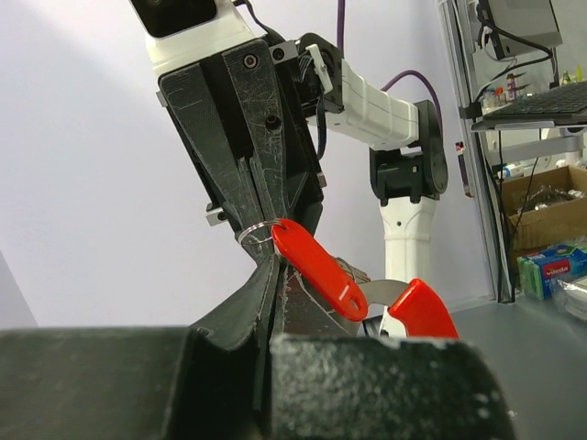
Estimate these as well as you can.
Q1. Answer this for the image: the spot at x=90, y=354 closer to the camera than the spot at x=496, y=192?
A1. yes

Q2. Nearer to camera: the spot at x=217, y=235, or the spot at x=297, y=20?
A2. spot at x=297, y=20

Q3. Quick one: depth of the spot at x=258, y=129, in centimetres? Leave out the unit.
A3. 18.1

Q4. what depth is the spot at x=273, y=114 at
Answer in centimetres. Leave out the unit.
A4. 18.1

